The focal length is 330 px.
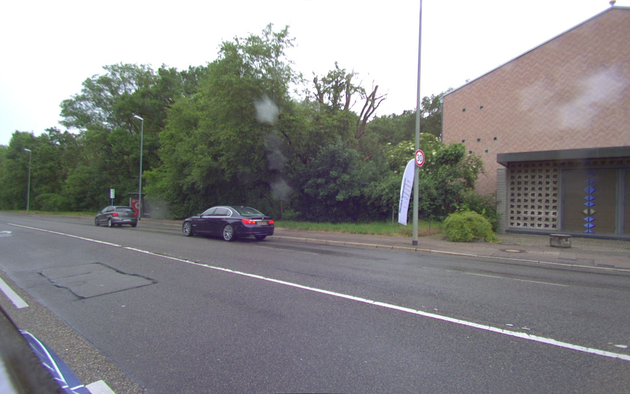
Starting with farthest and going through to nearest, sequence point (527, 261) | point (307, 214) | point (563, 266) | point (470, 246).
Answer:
1. point (307, 214)
2. point (470, 246)
3. point (527, 261)
4. point (563, 266)

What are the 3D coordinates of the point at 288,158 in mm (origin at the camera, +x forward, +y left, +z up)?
(21705, 1432, 2387)

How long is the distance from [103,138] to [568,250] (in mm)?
48223

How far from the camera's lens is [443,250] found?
11.0 meters

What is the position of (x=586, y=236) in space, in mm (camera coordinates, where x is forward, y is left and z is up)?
(14550, -12282, -1763)

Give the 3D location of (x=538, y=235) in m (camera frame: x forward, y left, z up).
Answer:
(15.57, -10.85, -1.82)

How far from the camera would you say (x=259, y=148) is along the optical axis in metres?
20.0

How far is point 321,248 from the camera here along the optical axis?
1175 cm

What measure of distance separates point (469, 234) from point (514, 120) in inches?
466

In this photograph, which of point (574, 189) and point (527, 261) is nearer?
point (527, 261)

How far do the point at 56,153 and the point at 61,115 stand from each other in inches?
444

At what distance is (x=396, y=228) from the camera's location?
15716 mm

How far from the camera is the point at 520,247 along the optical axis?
1116cm

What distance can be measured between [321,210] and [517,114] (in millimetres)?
13484

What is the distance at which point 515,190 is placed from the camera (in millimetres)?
17259

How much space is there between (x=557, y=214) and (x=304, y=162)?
46.8ft

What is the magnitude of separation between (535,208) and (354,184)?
33.7 feet

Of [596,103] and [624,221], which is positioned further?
[596,103]

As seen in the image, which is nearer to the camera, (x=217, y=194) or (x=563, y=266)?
(x=563, y=266)

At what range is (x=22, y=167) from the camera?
5598cm

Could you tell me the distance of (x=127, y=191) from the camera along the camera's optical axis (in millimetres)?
42828

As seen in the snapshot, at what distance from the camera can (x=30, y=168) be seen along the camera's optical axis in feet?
184

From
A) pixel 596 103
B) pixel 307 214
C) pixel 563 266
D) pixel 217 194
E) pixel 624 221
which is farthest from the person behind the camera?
pixel 217 194
